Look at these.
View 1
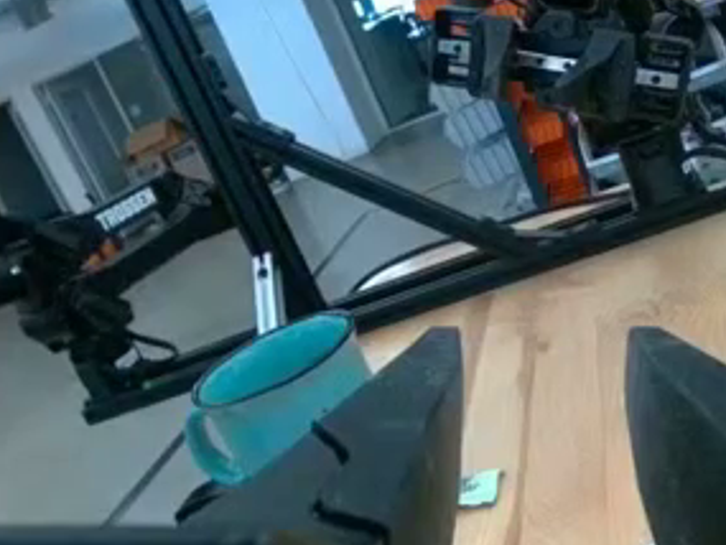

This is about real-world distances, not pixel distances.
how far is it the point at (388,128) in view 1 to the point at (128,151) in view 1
5 feet

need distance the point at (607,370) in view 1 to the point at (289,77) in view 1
16 feet

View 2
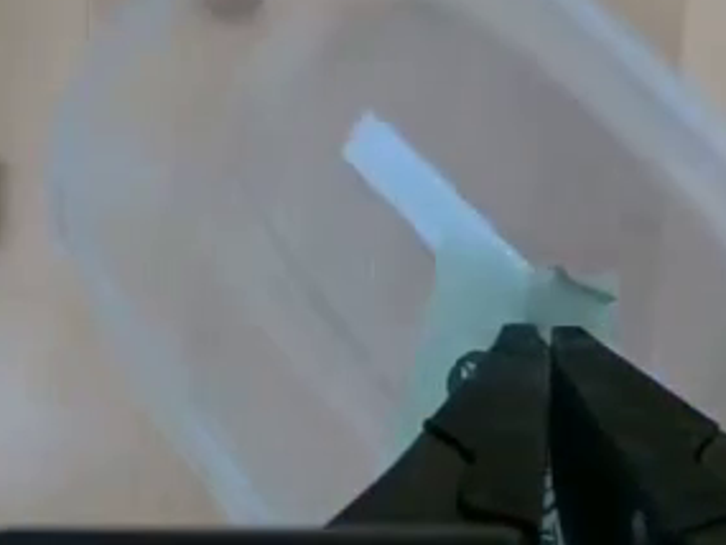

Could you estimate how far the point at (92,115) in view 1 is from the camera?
16 feet

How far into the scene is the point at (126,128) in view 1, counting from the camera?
16 feet

